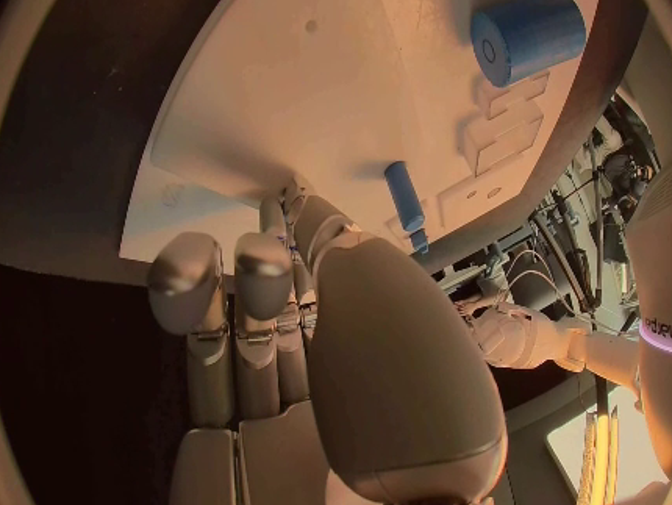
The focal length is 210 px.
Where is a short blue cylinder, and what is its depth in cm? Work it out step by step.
Pixel: (402, 189)
Edges: (393, 163), (416, 231)
Size in pixels = sqrt((416 - 393)^2 + (231 - 163)^2) = 72 px
True size: about 4.3 cm
Depth = focal length * true size / size in pixels = 210 * 4.3 / 72 = 12.5 cm
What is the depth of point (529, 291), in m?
1.200
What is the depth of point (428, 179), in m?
0.183
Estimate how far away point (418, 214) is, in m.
0.123
